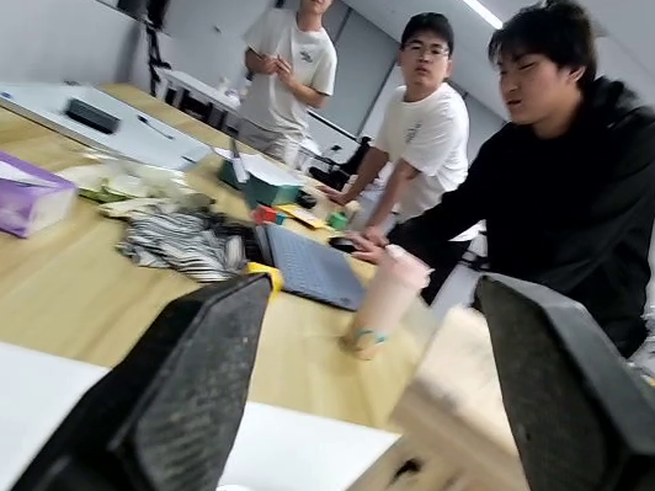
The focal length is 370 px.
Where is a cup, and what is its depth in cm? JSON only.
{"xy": [399, 279], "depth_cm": 57.7}
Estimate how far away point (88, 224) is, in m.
0.572
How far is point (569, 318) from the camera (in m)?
0.067
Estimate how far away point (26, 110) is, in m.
0.813
